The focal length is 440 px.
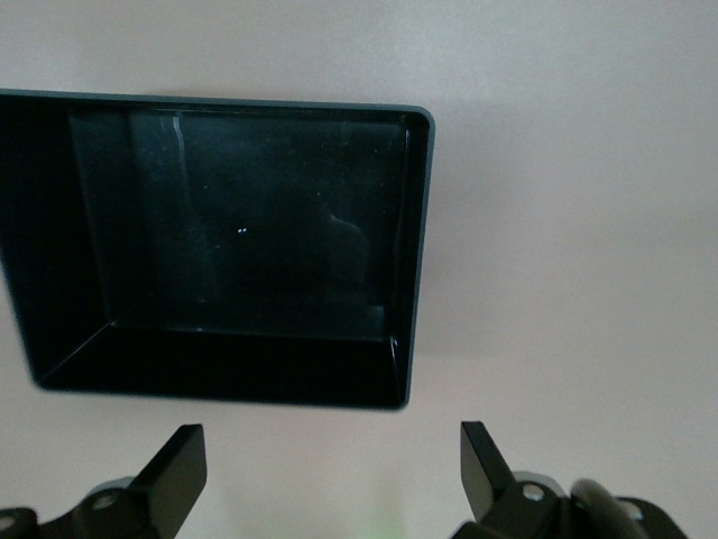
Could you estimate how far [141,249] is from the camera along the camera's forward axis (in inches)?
17.12

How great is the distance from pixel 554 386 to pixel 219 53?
18.30 inches

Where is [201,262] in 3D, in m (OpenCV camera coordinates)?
(-0.161, -0.009, 0.436)

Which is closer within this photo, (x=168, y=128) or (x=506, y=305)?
(x=168, y=128)

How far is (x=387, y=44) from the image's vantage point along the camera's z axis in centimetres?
35.6

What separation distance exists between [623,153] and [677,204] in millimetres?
74

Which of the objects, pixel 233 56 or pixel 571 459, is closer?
pixel 233 56

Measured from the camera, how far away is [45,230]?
1.231ft

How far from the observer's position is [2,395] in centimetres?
50.9

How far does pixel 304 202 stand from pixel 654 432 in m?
0.464

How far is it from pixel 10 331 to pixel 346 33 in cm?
47.9

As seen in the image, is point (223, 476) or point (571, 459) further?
point (223, 476)

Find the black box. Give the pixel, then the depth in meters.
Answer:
(414,248), 0.336 meters

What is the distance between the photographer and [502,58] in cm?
35.7

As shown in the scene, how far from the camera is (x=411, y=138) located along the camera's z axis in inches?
14.93

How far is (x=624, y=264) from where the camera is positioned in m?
0.416

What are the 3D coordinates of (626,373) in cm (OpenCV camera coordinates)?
(28.3, 10.9, 46.0)

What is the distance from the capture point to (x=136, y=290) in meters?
0.452
